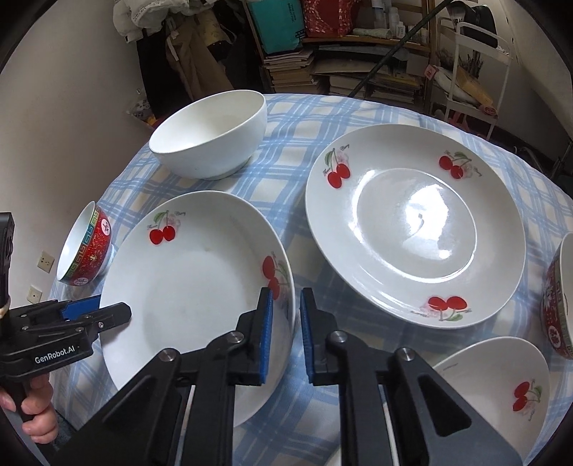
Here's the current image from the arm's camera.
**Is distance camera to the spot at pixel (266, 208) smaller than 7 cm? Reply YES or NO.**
NO

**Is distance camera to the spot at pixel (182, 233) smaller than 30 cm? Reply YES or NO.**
YES

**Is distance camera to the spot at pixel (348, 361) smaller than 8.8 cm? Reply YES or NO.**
YES

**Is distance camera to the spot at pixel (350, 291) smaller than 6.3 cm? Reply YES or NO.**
NO

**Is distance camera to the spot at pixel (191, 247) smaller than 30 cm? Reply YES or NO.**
YES

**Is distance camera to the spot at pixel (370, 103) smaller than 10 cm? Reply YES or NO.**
NO

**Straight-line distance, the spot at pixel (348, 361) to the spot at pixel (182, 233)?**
16.8 cm

